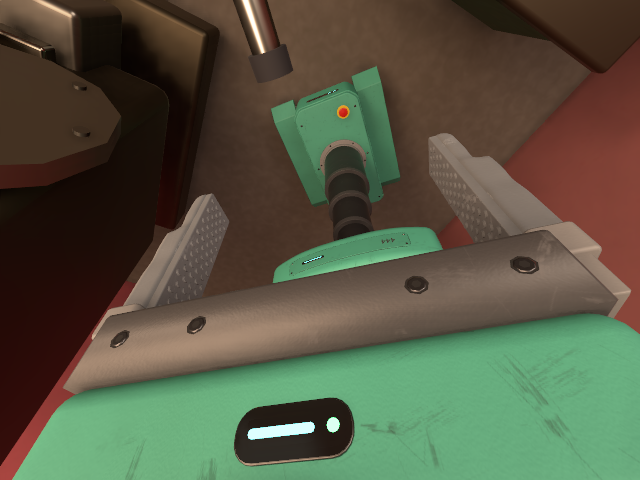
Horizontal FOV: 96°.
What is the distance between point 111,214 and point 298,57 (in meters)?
0.92

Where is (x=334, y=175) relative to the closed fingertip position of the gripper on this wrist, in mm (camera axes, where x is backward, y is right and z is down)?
(-859, 51, -197)

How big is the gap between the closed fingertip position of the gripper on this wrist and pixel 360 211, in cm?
71.0

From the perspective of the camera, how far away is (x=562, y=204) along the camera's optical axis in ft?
3.77

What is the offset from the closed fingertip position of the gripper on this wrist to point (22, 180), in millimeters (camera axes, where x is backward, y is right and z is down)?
(-270, -434, -57)

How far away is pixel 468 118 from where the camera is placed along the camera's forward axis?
52.77 inches

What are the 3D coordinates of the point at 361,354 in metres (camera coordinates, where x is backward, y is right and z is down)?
(-0.051, 0.007, 0.020)

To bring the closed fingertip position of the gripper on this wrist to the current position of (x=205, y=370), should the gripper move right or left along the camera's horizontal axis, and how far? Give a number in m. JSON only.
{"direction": "left", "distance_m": 0.023}

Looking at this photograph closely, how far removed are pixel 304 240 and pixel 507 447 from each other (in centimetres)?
178.8

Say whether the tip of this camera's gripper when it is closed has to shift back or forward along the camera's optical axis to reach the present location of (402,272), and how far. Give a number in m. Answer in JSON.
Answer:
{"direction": "back", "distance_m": 0.087}

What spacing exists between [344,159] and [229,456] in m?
1.08

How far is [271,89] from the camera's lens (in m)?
1.26

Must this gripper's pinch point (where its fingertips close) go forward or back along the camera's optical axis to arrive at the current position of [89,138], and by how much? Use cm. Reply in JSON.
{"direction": "forward", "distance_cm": 35.2}

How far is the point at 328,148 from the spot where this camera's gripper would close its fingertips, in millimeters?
1085

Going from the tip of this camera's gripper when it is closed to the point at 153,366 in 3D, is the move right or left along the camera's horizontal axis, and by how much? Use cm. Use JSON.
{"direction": "left", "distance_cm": 3.5}

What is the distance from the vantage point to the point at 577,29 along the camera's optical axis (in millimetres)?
662

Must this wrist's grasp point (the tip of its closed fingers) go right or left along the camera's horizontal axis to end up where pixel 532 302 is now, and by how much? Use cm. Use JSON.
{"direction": "right", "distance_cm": 3.8}

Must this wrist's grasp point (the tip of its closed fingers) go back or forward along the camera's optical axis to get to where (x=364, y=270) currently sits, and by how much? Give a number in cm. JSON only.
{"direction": "back", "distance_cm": 8.4}

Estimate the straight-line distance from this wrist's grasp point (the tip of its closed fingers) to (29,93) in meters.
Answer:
0.68

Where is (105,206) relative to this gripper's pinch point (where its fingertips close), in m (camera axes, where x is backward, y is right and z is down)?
(-0.590, -0.552, -0.057)
